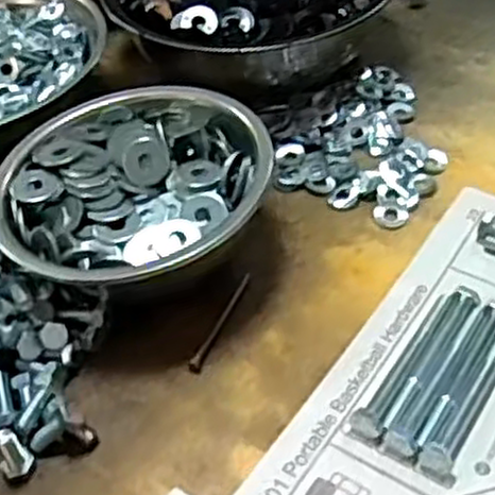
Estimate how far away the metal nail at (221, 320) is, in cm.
50.0
